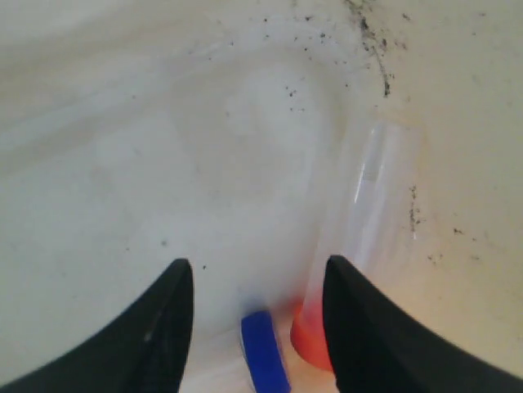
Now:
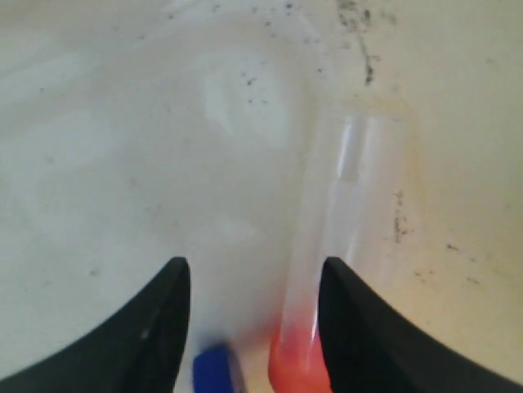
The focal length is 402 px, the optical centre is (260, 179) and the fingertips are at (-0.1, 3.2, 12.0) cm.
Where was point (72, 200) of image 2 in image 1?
[149, 182]
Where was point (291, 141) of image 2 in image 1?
[323, 142]
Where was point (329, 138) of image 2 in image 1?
[354, 140]
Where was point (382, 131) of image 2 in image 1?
[397, 137]
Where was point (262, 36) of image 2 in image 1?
[301, 59]
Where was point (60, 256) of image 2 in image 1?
[138, 228]
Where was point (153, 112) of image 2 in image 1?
[214, 117]
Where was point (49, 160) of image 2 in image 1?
[134, 150]
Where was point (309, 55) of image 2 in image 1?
[338, 73]
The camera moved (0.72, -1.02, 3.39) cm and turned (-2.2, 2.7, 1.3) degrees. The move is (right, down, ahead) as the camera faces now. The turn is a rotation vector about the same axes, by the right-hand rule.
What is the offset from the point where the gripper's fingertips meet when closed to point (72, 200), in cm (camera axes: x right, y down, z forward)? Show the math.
Match in image 1: (149, 182)
Lens distortion: small
Without the rotation = (149, 182) rotated by (2.2, -2.7, -1.3) degrees = (128, 169)
Shift in x = 128 − 72 = 56 px
Pixels from centre = 128 − 260 = -132 px
Depth = (focal length × move right − pixels from centre × move ahead) ÷ shift = (402 × 0.72 − (-132) × 3.39) ÷ 56 = (289.44 − (-447.48)) ÷ 56 = 736.92 ÷ 56 = 13.2 cm
Right of the camera = (x − centre x) × depth ÷ focal length = (72 − 260) × 13.2 ÷ 402 = -6.2 cm
Down from the camera = (y − centre y) × depth ÷ focal length = (200 − 179) × 13.2 ÷ 402 = 0.7 cm
From the fingertips = (right, down, depth) − fingertips = (-6.2, 0.7, 13.2) − (-0.1, 3.2, 12.0) = (-6.1, -2.5, 1.2) cm
Would closing now pinch that exact spot? no
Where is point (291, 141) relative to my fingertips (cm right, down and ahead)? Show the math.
Match in image 1: (323, 142)
Lens distortion: small
Without the rotation = (323, 142) rotated by (2.2, -2.7, -1.3) degrees = (303, 125)
Shift in y = 125 − 141 = -16 px
Pixels from centre = 125 − 179 = -54 px
Depth = (focal length × move down − pixels from centre × move ahead) ÷ shift = (402 × (-1.02) − (-54) × 3.39) ÷ (-16) = (-410.04 − (-183.06)) ÷ (-16) = -226.98 ÷ (-16) = 14.2 cm
Right of the camera = (x − centre x) × depth ÷ focal length = (291 − 260) × 14.2 ÷ 402 = 1.1 cm
Down from the camera = (y − centre y) × depth ÷ focal length = (141 − 179) × 14.2 ÷ 402 = -1.3 cm
From the fingertips = (right, down, depth) − fingertips = (1.1, -1.3, 14.2) − (-0.1, 3.2, 12.0) = (1.2, -4.5, 2.2) cm
Would closing now pinch that exact spot? no
